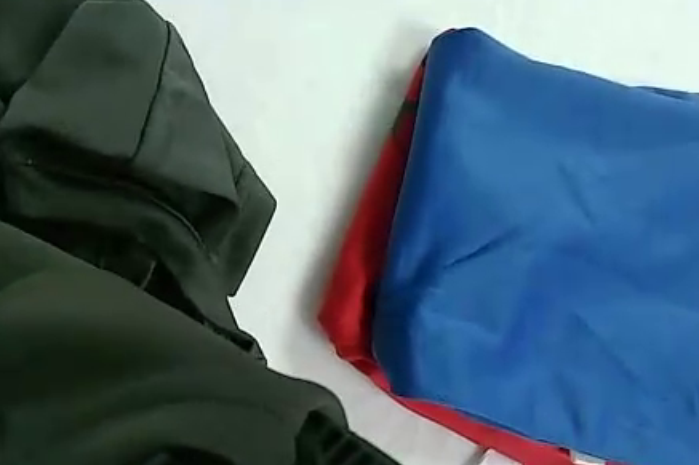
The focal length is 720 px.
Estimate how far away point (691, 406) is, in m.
0.26
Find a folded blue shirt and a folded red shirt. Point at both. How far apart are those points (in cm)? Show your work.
Folded blue shirt: pixel (592, 256), depth ≈ 25.6 cm
Folded red shirt: pixel (515, 451), depth ≈ 27.4 cm
Difference across the image ≈ 7.6 cm
Depth difference = 27.4 − 25.6 = 1.8 cm
Total distance = √(difference across the image² + depth difference²) = √(7.6² + 1.8²) = 7.8 cm
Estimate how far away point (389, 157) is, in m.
0.28
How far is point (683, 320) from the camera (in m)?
0.26
